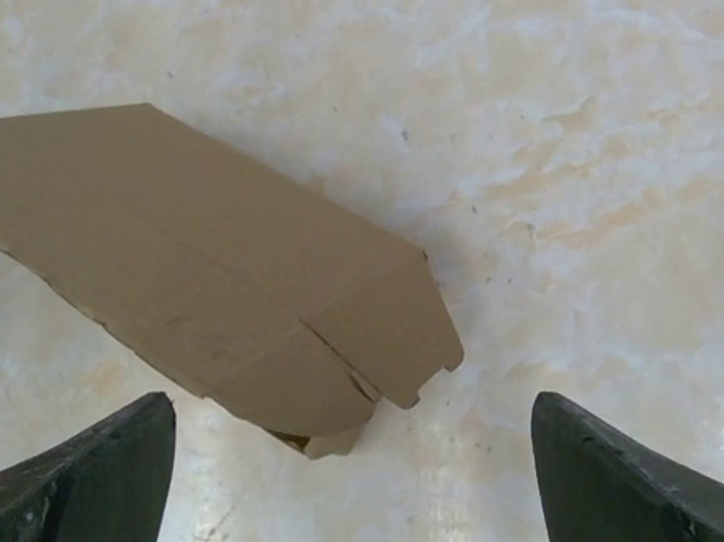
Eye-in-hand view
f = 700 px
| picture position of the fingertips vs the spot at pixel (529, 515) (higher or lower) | higher |
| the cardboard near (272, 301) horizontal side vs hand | left |
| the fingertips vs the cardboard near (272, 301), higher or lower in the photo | lower |
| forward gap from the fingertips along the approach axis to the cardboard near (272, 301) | 76 millimeters |
